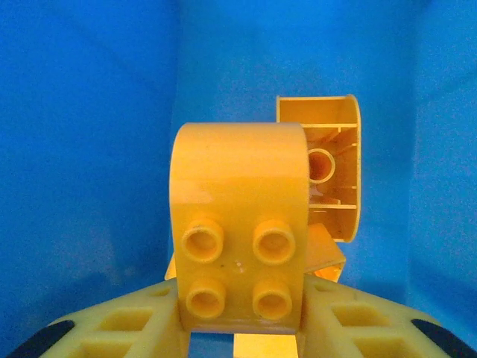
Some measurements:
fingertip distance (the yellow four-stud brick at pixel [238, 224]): 3.4 centimeters
